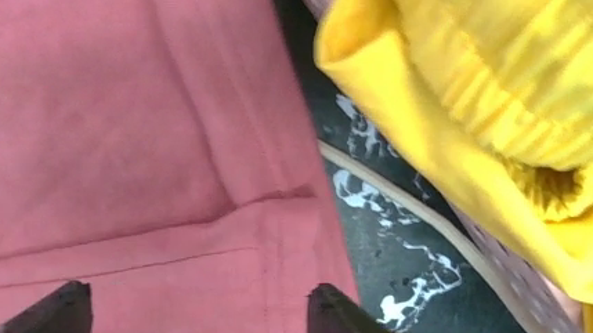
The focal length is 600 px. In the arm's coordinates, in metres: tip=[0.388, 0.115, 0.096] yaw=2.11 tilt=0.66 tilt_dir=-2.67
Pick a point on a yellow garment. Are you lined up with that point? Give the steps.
Yellow garment: at (564, 24)
Going straight down, the gripper lands at: (190, 223)
Error right in the picture ≈ 0.057 m
Error up in the picture ≈ 0.059 m
Picture right, in the arm's axes = (cos(yaw), sin(yaw)) = (cos(2.11), sin(2.11)) = (-0.513, 0.858)
Picture up, in the arm's axes = (-sin(yaw), cos(yaw)) = (-0.858, -0.513)
Move = error right · picture right + error up · picture up = 0.057 · (-0.513, 0.858) + 0.059 · (-0.858, -0.513) = (-0.080, 0.019) m
Goal = tip + move = (0.388, 0.115) + (-0.080, 0.019) = (0.308, 0.134) m
Distance to move = √((-0.080)² + 0.019²) = 0.082 m
Lined up (within 0.02 m)? 0.082 ≥ 0.02, so no
